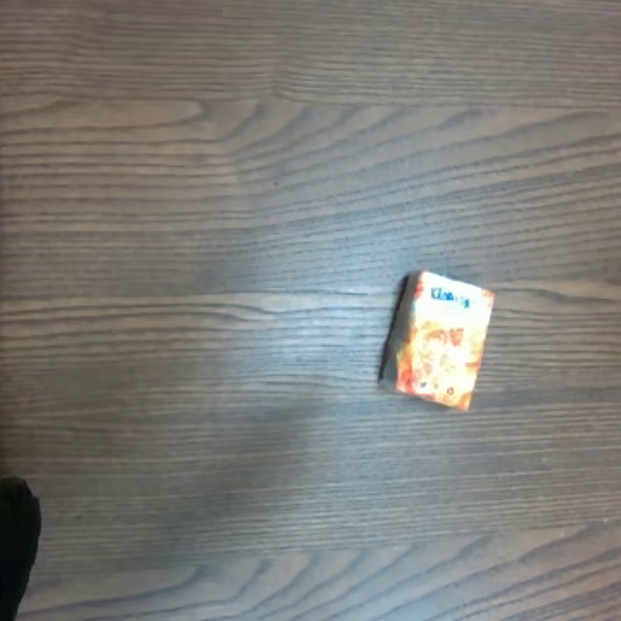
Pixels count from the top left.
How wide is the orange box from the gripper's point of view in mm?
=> 55
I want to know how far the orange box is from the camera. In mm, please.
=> 336
